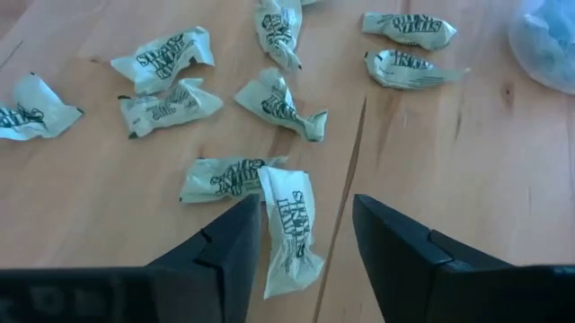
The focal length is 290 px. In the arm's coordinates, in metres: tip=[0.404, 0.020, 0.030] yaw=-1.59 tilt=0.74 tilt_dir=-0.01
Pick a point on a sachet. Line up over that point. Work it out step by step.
Sachet: at (289, 228)
Where the gripper would land: (308, 221)
Offset right in the picture ≈ -0.008 m
Offset up in the picture ≈ -0.004 m
Picture right, in the arm's axes = (cos(yaw), sin(yaw)) = (cos(-1.59), sin(-1.59)) = (-0.019, -1.000)
Picture up, in the arm's axes = (-sin(yaw), cos(yaw)) = (1.000, -0.019)
Move = offset right · picture right + offset up · picture up = -0.008 · (-0.019, -1.000) + (-0.004) · (1.000, -0.019) = (-0.004, 0.008) m
Target = tip + move = (0.404, 0.020) + (-0.004, 0.008) = (0.400, 0.028) m
Length of the move = √((-0.004)² + 0.008²) = 0.009 m
Lined up before the move (within 0.02 m)? 0.009 < 0.02, so yes
